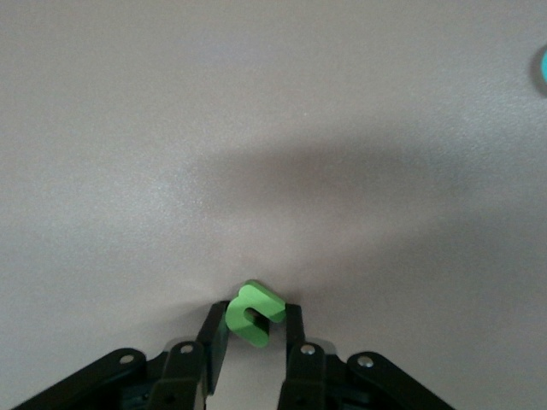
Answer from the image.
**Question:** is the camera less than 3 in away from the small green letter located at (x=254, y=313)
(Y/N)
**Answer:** N

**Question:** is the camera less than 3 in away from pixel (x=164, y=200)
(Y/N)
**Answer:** N

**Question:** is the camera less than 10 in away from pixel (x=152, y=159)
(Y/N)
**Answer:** Y

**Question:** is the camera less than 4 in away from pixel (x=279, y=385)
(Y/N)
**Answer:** N

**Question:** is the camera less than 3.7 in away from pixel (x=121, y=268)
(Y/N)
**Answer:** N

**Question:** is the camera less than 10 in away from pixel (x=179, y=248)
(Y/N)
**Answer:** Y

